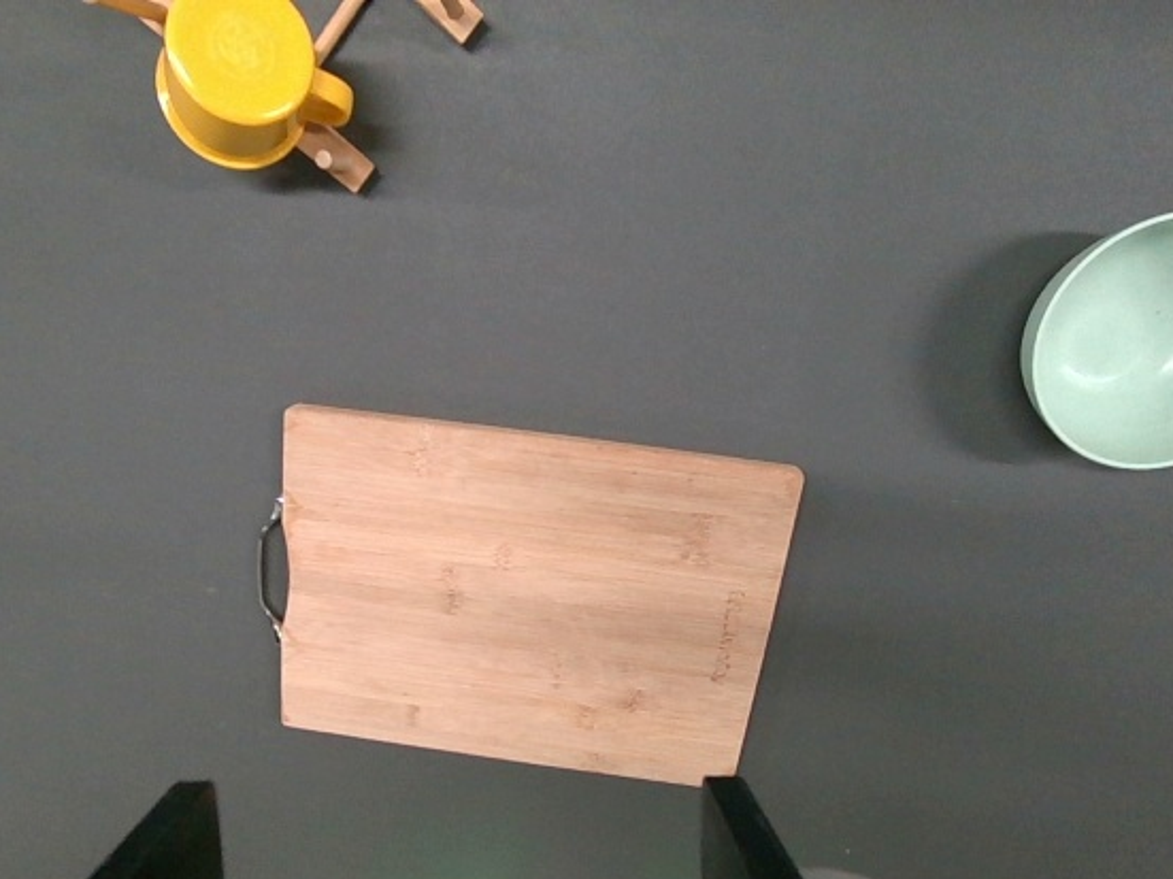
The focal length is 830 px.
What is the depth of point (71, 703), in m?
0.622
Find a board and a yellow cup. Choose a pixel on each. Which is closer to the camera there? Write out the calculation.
Board: at (531, 596), depth ≈ 55.4 cm
Yellow cup: at (241, 84), depth ≈ 37.9 cm
Compare the depths: 37.9 < 55.4
Closer: yellow cup
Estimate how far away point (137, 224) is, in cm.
50.8
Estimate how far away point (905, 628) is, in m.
0.546
